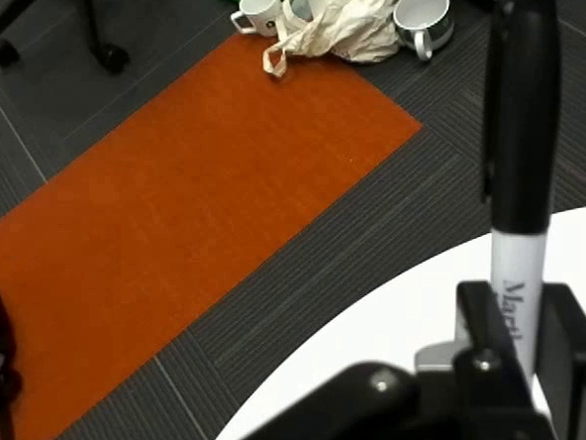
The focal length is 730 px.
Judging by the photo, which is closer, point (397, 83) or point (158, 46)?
point (397, 83)

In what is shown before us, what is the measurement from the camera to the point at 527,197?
0.150 metres

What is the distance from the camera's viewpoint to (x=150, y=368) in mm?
1346

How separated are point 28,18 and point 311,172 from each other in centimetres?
105.2

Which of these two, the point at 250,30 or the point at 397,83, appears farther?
the point at 250,30

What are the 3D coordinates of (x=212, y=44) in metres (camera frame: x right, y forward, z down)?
(-0.182, 1.741, -0.407)

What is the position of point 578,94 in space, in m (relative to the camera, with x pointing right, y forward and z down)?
(0.520, 1.282, -0.229)

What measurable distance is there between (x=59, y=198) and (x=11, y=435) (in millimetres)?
521

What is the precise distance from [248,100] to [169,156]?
0.207 meters

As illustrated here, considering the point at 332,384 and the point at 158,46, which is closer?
the point at 332,384

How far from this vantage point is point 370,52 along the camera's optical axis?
1.506m

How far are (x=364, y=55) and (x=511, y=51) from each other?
1402 mm

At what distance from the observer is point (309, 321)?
4.192 ft

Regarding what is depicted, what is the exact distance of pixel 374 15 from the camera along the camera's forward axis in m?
1.461

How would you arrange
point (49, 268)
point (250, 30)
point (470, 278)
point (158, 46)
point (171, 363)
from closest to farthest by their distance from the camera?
point (470, 278) → point (171, 363) → point (49, 268) → point (250, 30) → point (158, 46)

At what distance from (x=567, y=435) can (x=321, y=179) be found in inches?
50.92

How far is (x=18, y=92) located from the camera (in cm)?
190.6

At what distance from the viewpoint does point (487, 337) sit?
13.6cm

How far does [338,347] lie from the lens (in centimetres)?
43.6

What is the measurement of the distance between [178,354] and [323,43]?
0.690 m

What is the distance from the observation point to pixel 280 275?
1.348 meters

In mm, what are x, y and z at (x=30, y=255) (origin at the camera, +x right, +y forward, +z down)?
(-546, 1604, 76)

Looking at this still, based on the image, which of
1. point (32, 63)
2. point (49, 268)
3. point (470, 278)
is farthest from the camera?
point (32, 63)
